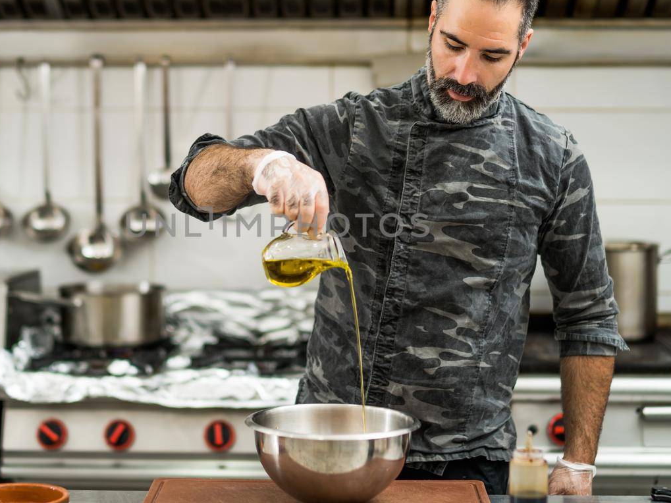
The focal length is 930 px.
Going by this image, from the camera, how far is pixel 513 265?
1.81 m

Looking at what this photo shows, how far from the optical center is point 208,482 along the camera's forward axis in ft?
5.05

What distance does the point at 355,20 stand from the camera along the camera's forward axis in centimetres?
303

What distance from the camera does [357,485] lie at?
1355mm

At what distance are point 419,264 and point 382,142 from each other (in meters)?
0.25

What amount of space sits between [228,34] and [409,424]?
1.89 metres

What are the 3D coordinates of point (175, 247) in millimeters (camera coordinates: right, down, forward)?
(-547, -12, 3152)

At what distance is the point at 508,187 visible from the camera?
1801mm

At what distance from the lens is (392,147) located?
1815 mm

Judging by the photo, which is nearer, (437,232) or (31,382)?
(437,232)

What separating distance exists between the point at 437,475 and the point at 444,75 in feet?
2.41

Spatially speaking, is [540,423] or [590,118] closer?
[540,423]

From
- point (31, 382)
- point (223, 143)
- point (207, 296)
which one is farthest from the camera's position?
point (207, 296)

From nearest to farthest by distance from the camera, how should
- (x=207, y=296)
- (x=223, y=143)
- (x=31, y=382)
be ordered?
(x=223, y=143)
(x=31, y=382)
(x=207, y=296)

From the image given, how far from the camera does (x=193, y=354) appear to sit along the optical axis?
8.98 ft

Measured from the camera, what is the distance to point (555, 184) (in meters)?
1.83

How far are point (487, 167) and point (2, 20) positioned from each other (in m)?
1.95

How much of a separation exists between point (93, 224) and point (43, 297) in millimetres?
489

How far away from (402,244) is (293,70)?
1504mm

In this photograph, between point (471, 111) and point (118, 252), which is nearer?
point (471, 111)

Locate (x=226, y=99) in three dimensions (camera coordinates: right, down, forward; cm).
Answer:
(-37, -51, 310)

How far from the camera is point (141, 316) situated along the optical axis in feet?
8.92

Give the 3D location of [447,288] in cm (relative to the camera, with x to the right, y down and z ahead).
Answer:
(21, 7, 178)
